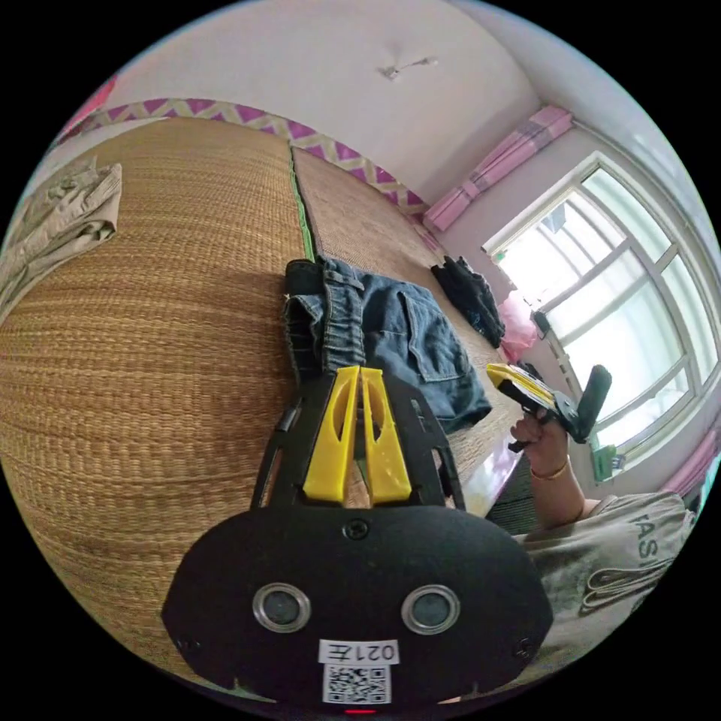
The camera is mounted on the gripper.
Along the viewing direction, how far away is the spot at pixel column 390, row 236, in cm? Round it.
~95 centimeters.
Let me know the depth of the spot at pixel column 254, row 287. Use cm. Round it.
~28 centimeters.
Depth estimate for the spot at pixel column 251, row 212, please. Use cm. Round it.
~36 centimeters.
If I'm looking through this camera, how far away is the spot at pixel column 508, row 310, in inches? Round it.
~55 inches.
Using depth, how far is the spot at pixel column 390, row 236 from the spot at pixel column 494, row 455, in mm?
~1046 millimeters.
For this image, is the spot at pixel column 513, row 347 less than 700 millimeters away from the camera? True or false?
False.
